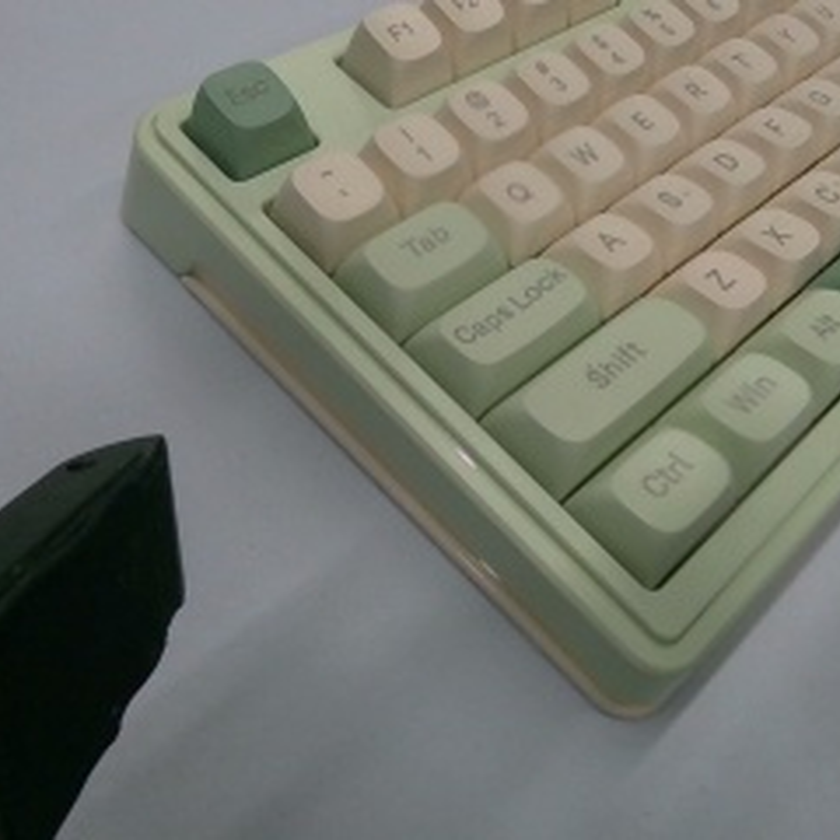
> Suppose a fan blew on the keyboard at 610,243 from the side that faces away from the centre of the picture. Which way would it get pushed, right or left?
left
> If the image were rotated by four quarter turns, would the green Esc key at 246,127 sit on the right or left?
left
